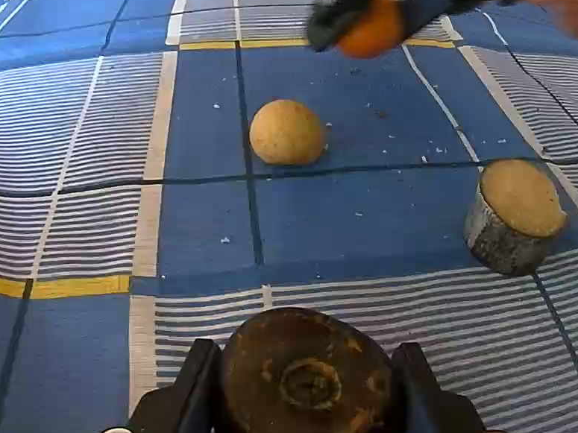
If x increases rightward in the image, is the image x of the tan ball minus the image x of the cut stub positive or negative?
negative

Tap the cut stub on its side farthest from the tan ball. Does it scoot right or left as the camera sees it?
left

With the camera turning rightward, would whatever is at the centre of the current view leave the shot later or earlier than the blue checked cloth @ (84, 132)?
later

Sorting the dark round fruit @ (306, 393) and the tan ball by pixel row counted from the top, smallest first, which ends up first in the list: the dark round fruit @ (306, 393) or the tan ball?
the tan ball

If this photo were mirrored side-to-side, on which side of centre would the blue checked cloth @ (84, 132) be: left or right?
right

